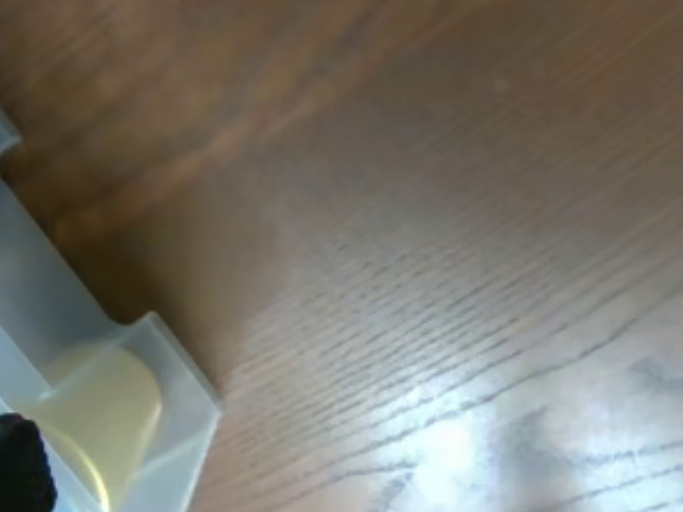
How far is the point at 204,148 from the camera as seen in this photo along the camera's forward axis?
1.135 feet

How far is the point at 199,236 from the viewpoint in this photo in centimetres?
36.1

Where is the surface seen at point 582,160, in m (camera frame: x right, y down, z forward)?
(0.106, -0.042, 0.320)

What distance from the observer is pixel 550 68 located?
310 mm

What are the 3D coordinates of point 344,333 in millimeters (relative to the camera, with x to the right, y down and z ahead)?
(3, 37, 366)

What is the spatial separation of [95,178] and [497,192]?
0.19 m

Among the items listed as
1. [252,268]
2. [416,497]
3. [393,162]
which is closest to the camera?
[393,162]

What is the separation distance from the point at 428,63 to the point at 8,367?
20.1 cm

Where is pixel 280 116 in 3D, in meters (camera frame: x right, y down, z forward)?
(-0.027, -0.063, 0.335)

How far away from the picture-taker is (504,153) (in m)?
0.33

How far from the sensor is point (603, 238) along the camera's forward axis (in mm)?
330

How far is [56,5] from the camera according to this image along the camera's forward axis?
1.098 ft

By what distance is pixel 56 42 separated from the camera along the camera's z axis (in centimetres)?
34.0

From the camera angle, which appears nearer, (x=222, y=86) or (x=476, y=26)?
(x=476, y=26)

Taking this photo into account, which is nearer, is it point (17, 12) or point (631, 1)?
point (631, 1)

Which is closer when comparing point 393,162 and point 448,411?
point 393,162

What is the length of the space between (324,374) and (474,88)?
15.7 centimetres

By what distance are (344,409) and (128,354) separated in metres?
0.11

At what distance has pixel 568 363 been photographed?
0.35 m

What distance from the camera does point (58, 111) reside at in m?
0.35

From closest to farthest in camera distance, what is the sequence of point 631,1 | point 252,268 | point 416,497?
point 631,1, point 252,268, point 416,497

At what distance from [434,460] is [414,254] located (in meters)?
0.11
